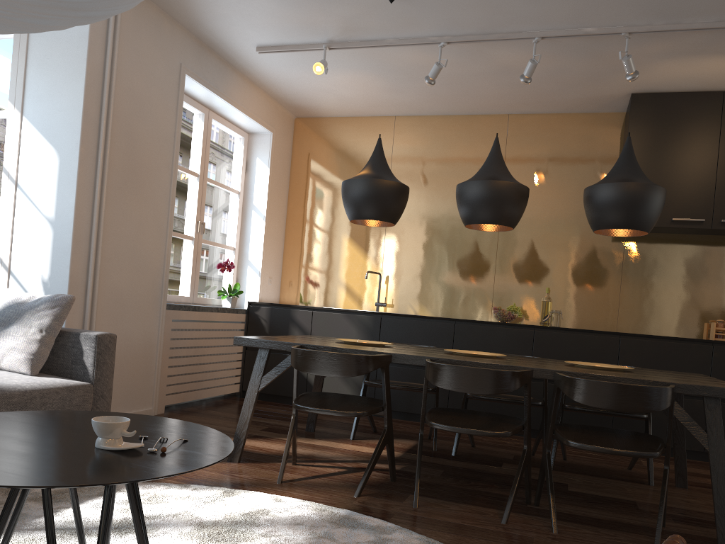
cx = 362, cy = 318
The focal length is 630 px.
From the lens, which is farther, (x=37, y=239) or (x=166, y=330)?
(x=166, y=330)

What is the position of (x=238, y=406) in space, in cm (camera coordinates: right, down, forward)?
(-104, 73, 522)

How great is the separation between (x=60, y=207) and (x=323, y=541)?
8.55ft

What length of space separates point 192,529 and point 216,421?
2.24m

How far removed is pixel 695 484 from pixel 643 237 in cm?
233

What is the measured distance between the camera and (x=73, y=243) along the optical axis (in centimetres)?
368

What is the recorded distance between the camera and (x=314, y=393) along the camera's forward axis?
134 inches

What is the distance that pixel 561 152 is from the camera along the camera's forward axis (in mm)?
5559

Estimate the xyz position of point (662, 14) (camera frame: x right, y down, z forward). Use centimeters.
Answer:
(178, -181, 373)

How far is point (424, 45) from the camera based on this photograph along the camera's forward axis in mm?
4354

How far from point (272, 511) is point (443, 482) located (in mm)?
1117

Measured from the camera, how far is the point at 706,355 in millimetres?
4551

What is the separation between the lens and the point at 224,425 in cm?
439

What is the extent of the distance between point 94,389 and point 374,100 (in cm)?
371

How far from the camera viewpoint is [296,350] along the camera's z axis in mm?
3014

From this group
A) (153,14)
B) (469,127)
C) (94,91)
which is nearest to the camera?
(94,91)

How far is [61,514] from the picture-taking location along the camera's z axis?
2.36m

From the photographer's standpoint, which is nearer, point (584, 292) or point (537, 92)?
point (537, 92)

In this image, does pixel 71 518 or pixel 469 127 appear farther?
pixel 469 127

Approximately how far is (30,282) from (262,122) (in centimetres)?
272

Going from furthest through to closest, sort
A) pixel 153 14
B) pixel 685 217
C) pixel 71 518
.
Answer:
pixel 685 217, pixel 153 14, pixel 71 518

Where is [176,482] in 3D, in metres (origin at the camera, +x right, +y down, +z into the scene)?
(-0.87, 0.76, 2.93)

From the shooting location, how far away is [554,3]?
12.2 feet
